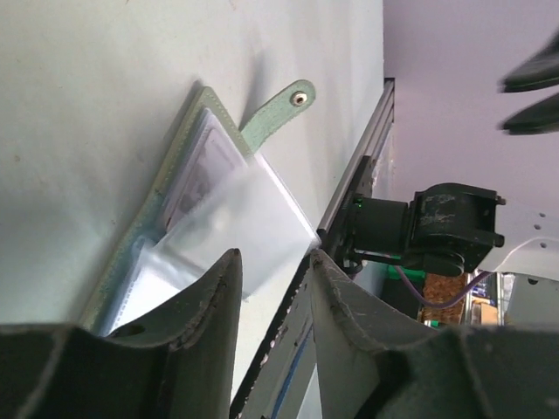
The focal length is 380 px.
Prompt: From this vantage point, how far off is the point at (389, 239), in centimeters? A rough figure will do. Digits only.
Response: 41

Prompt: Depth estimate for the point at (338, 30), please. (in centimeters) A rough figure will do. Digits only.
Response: 34

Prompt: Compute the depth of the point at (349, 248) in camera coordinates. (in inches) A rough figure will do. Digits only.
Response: 17

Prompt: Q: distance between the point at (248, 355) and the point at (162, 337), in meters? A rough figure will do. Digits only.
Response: 0.21

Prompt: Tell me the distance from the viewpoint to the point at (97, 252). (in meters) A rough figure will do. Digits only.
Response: 0.13

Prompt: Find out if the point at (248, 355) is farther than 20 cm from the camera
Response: Yes.

